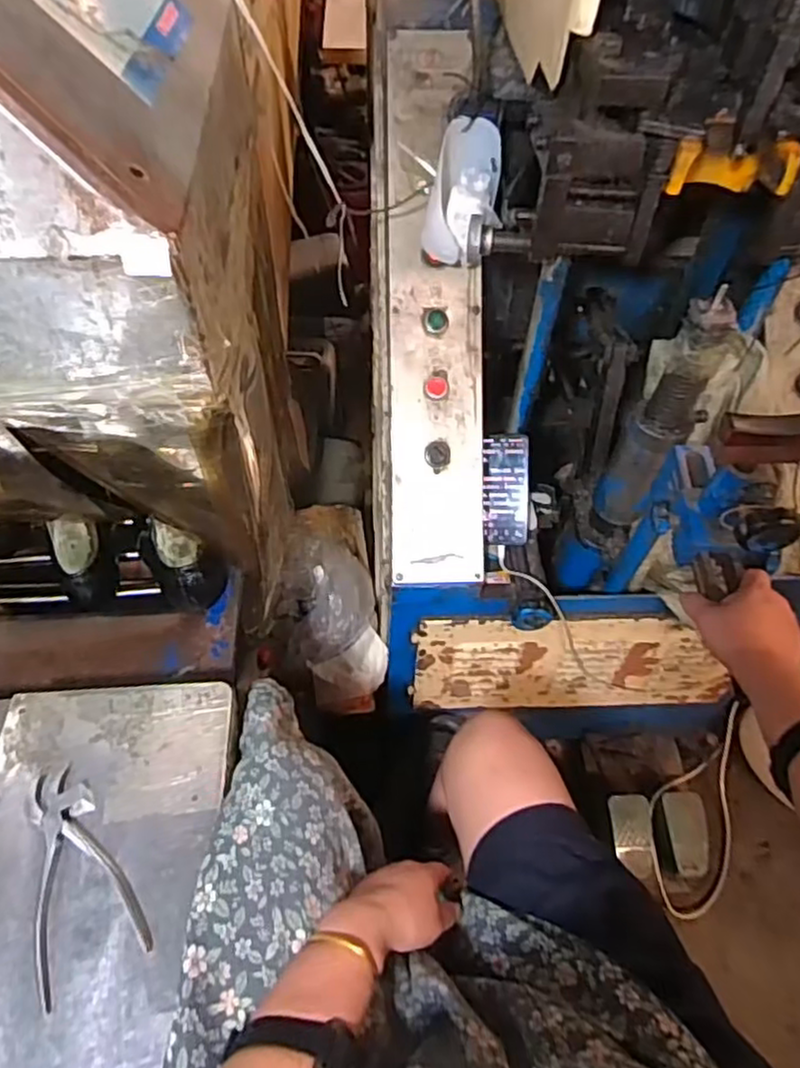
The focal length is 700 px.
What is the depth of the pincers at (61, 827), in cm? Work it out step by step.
Opposite edges: (67, 766), (45, 1014)
Physical span across the line of sight ≈ 21.6 cm
Span in pixels = sqrt((67 - 45)^2 + (1014 - 766)^2) = 249 px
Distance = focal length * physical span / span in pixels = 700 * 21.6 / 249 = 60.7 cm
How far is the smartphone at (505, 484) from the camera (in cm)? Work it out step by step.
Opposite edges: (506, 435), (505, 546)
Physical span across the line of sight ≈ 16.2 cm
Span in pixels = sqrt((506 - 505)^2 + (546 - 435)^2) = 111 px
Distance = focal length * physical span / span in pixels = 700 * 16.2 / 111 = 102.2 cm
